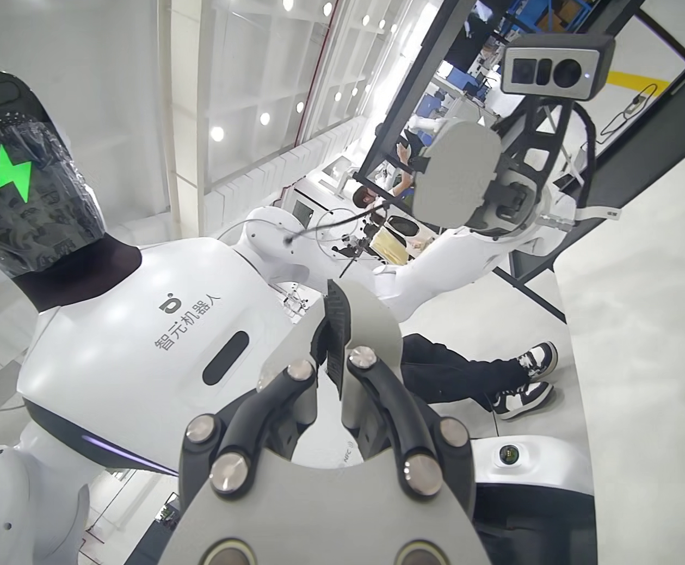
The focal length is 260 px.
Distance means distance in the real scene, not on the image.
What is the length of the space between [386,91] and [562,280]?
5.793 metres

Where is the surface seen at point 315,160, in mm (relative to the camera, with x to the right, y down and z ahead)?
(-501, -2241, 4771)

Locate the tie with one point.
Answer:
(360,244)

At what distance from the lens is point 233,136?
10.891 ft

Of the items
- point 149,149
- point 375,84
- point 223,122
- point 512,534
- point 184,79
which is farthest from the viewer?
point 375,84

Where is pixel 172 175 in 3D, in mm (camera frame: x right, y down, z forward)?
(-1932, -1203, 2858)

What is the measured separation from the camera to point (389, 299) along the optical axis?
477mm

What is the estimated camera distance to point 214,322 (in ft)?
0.901

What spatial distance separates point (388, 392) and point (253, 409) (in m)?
0.037

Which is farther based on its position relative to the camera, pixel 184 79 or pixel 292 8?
pixel 292 8

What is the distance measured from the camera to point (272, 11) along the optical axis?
2688 mm

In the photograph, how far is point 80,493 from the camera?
25.0 centimetres

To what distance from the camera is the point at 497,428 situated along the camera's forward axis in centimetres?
95.5

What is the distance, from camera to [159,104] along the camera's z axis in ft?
8.095

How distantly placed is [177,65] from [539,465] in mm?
3453

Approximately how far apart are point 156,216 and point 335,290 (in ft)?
12.712

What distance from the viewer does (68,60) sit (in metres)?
1.668

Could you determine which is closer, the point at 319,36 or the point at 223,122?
the point at 223,122
